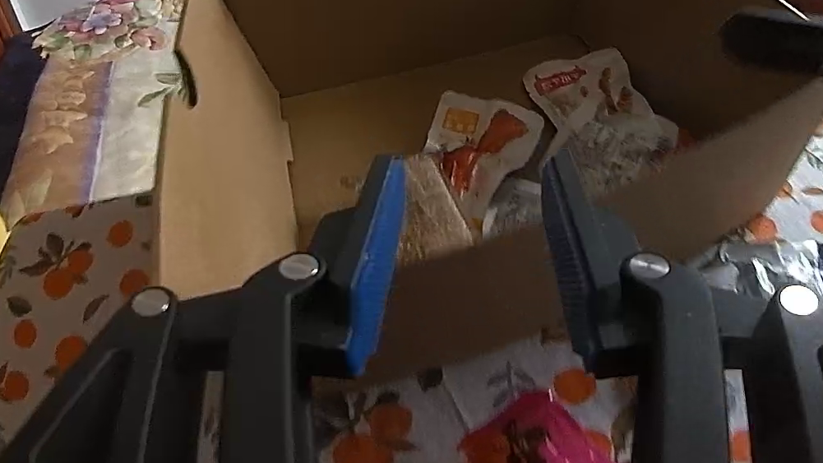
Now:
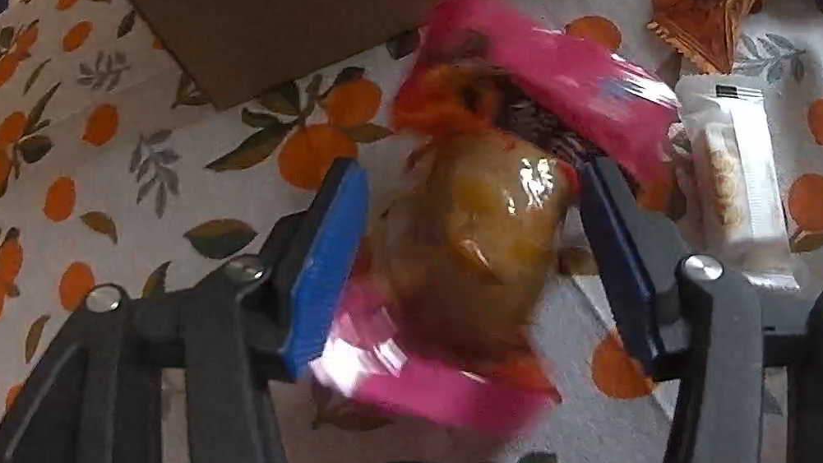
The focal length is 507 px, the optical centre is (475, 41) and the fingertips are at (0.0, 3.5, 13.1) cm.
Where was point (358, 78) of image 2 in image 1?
[394, 403]
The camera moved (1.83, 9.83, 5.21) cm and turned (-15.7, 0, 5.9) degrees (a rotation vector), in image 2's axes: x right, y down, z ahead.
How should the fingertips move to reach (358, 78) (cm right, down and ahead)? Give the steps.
In image 1: (394, 403)
Lens distortion: too large to triangulate
Depth: about 17.2 cm
Right of the camera = (x - centre x) * depth / focal length = (358 - 475) * 17.2 / 507 = -4.0 cm
Down from the camera = (y - centre y) * depth / focal length = (78 - 41) * 17.2 / 507 = 1.3 cm
Offset = (right, down, depth) - fingertips = (-4.0, 1.3, 17.2) - (0.0, 3.5, 13.1) = (-4.0, -2.2, 4.1) cm
Would closing now pinch that exact spot? no
